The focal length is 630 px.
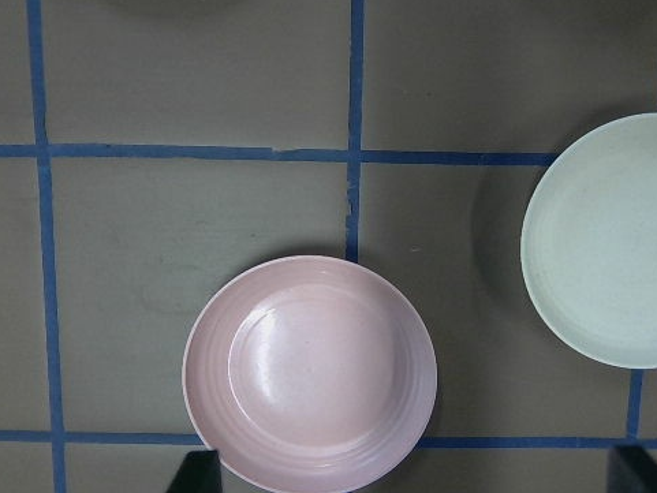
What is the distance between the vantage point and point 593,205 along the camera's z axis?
49.4 cm

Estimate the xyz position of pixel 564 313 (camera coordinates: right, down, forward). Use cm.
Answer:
(19.1, 5.4, 50.5)

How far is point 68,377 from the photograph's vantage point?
537 mm

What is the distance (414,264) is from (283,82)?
0.177 meters

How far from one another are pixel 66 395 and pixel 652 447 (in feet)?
1.634

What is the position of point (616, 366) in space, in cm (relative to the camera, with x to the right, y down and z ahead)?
(24.2, 10.1, 52.2)

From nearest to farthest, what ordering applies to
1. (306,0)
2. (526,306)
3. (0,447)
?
(306,0) < (526,306) < (0,447)

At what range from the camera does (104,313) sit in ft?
1.729

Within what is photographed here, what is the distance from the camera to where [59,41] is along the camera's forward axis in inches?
19.27

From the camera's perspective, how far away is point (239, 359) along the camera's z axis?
0.527m

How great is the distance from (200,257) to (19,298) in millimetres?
150

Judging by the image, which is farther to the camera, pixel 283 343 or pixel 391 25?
pixel 283 343

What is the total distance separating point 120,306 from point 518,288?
32.5 cm

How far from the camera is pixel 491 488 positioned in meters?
0.545

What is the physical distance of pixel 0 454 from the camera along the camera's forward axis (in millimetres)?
551

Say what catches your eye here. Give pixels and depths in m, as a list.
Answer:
- pink plate [312, 374]: 0.528 m
- cream plate [650, 241]: 0.498 m

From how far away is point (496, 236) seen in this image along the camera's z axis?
0.506 metres

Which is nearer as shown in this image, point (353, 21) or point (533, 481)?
point (353, 21)
